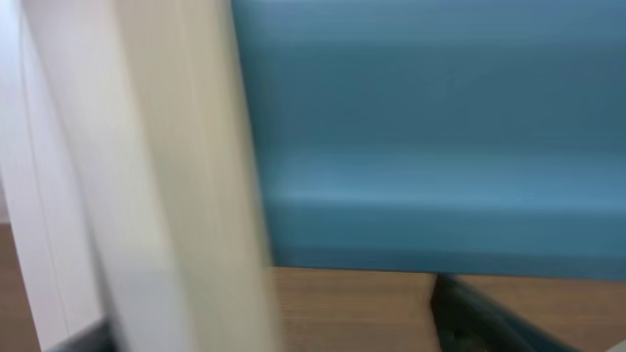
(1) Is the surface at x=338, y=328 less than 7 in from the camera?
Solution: no
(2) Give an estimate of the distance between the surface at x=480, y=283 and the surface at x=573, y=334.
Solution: 3.3 in
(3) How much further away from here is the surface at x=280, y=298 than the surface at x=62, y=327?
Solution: 9.7 in
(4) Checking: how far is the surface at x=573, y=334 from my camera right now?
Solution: 11.4 in
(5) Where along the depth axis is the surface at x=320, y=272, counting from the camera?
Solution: 14.6 in
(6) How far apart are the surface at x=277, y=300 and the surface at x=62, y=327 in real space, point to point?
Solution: 10.3 in
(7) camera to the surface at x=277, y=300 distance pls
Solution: 13.2 in
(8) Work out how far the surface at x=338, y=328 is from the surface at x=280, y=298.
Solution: 2.7 in
